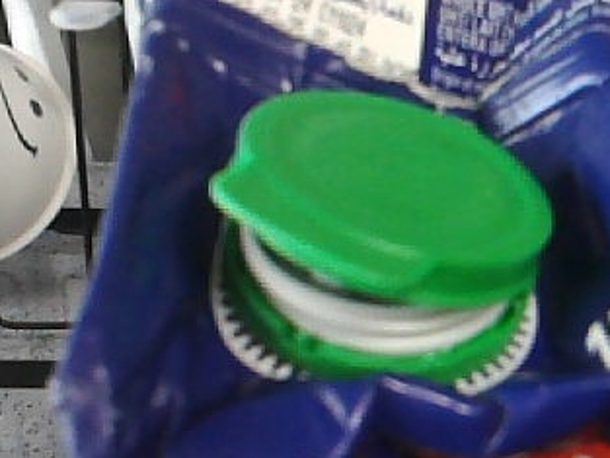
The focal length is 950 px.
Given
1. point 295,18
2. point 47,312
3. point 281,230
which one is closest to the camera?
point 281,230

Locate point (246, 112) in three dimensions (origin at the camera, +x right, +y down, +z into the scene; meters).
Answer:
(-0.005, -0.011, 0.091)

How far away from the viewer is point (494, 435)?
0.232 ft

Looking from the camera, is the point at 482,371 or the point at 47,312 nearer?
the point at 482,371

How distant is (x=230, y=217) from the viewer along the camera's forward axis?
0.081 metres

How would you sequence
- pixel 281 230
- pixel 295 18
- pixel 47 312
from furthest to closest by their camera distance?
pixel 47 312 > pixel 295 18 > pixel 281 230

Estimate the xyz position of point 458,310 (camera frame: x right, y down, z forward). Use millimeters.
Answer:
(12, 7, 75)

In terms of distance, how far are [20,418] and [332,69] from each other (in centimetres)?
33.8

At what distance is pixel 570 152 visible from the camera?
86 mm

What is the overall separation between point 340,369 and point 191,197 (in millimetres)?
19

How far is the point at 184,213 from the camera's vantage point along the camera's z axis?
80 mm

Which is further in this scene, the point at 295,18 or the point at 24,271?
the point at 24,271

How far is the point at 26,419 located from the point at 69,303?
0.235 ft

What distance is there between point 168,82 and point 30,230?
315mm

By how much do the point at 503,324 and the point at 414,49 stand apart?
32 mm

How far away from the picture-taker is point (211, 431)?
0.226ft

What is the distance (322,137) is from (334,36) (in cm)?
1.9

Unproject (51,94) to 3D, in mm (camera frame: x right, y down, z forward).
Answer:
(-99, -53, 395)

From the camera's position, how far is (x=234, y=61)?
9.2 cm

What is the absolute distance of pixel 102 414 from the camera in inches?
2.58

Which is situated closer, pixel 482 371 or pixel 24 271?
pixel 482 371

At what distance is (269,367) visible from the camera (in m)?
0.075

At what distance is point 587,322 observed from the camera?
80 millimetres
